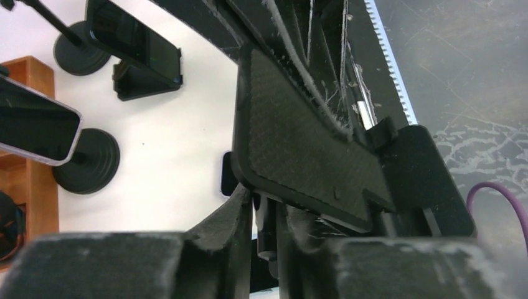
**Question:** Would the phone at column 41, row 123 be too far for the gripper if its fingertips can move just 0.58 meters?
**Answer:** No

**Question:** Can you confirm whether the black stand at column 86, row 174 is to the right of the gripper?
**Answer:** No

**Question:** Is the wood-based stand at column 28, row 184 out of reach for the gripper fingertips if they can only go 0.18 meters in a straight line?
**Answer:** Yes

